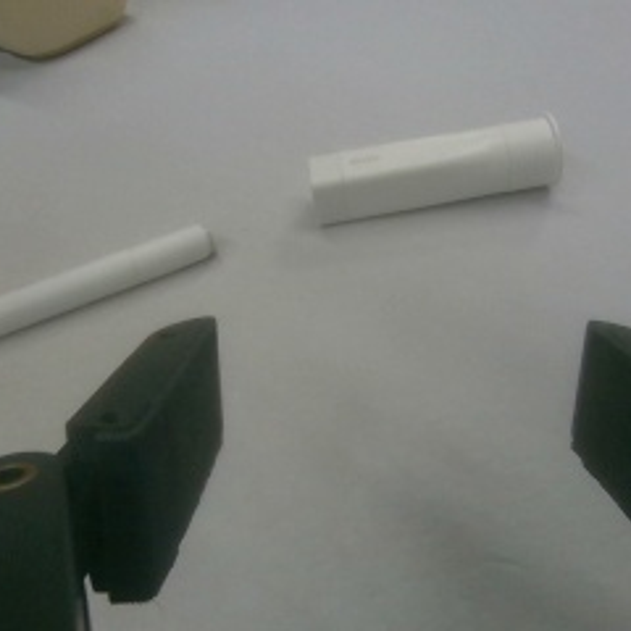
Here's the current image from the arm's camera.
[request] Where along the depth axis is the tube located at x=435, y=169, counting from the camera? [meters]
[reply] 0.202 meters
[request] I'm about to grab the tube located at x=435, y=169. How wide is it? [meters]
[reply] 0.024 meters
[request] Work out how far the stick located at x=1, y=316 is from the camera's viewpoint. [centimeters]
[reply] 19.4 centimeters
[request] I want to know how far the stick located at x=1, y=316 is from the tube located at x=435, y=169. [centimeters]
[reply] 15.8 centimeters
